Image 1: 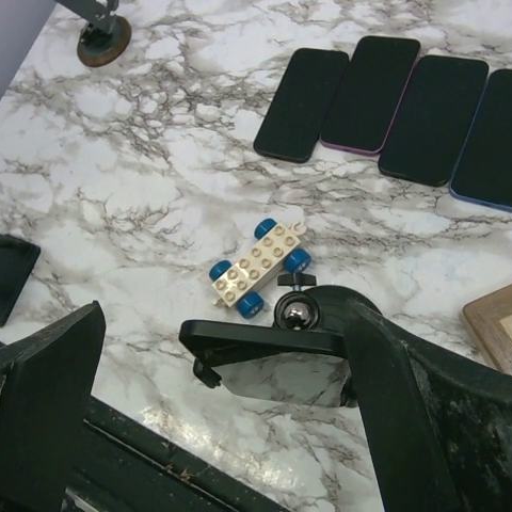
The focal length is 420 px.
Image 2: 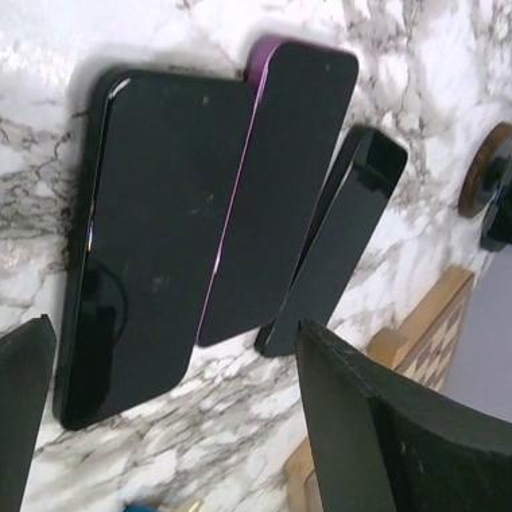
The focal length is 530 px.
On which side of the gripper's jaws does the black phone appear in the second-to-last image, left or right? right
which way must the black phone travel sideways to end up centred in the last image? right
